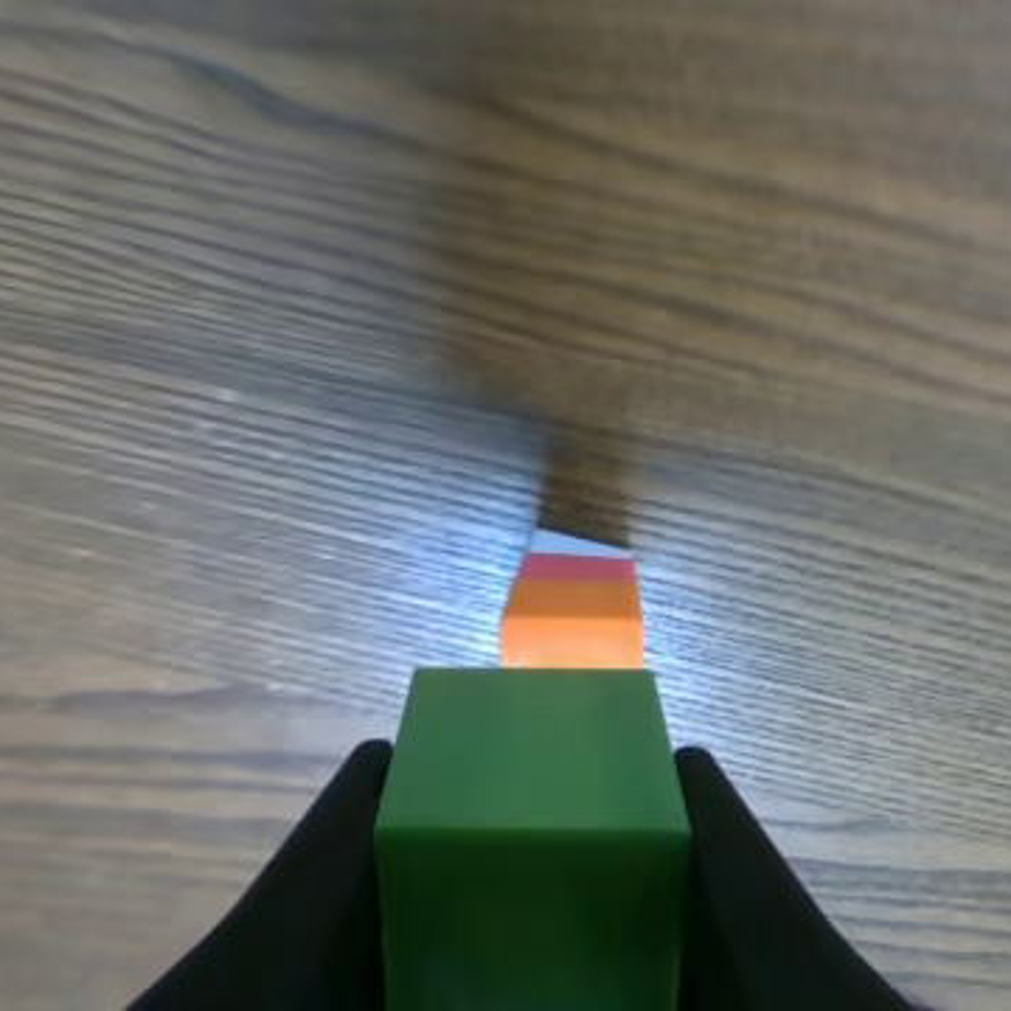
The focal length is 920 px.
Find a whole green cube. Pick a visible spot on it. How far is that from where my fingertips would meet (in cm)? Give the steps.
Where the fingertips would meet: pixel (529, 797), depth ≈ 9.9 cm
Whole green cube: pixel (534, 813), depth ≈ 7.4 cm
Forward = object depth − fingertip depth = 7.4 − 9.9 = -2.5 cm
Right of the fingertips ≈ 0.0 cm
Down from the fingertips ≈ -0.7 cm
Total distance = √(forward² + right² + down²) = √((-2.5)² + 0.0² + (-0.7)²) = 2.6 cm
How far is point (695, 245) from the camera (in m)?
0.225
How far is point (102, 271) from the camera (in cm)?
23.7
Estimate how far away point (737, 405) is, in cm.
23.2
